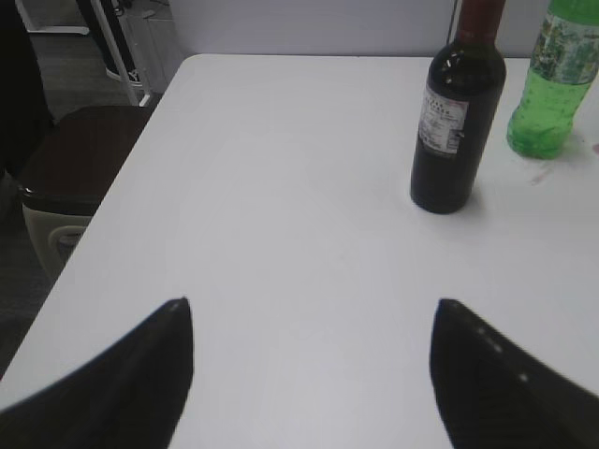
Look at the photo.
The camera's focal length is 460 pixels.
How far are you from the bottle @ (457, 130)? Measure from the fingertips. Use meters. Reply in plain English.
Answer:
From the end effector fingertips to the bottle @ (457, 130) it is 0.306 metres.
